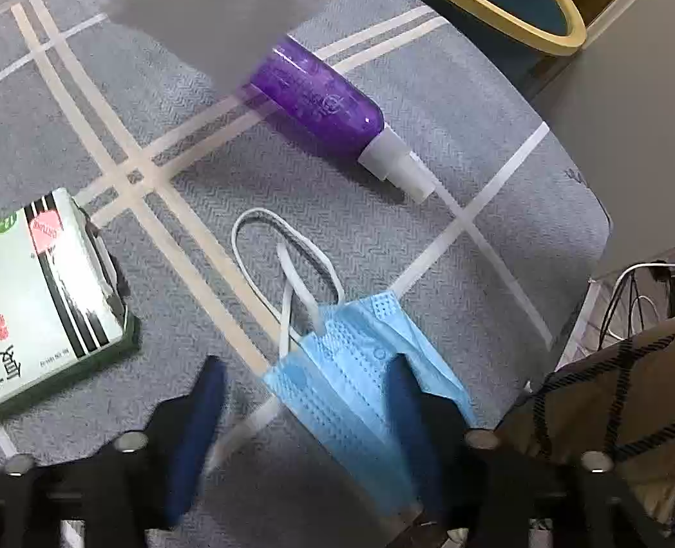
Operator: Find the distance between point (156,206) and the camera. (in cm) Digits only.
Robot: 16.2
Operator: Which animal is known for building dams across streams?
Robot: Beavers are known for building dams across streams.
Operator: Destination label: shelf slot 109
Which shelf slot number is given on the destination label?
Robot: The label gives shelf slot 109.
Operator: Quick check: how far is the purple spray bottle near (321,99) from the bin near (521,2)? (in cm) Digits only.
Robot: 39.7
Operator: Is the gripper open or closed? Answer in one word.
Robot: Open
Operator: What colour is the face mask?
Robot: Light blue with white loops
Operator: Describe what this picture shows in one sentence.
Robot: A gripper is above a table covered with a patterned cloth, where a face mask, a small bottle and a box are lying.
